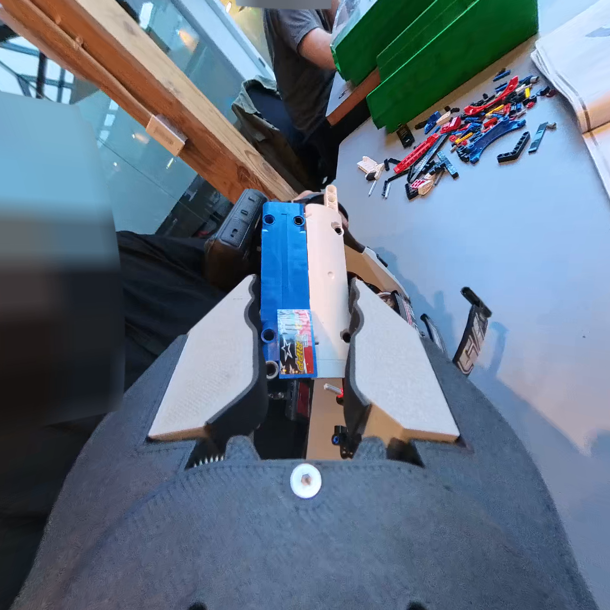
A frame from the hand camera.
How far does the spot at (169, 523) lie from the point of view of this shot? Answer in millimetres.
Somewhere near 44 millimetres.
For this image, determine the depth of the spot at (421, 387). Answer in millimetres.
It's roughly 74 millimetres from the lens.
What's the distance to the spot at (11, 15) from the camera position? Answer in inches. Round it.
Looks like 28 inches.
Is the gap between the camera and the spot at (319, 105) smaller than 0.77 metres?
nope
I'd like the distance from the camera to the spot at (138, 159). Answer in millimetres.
Roughly 2217 millimetres.
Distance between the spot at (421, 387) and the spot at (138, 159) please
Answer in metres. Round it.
It's about 2.90 metres.
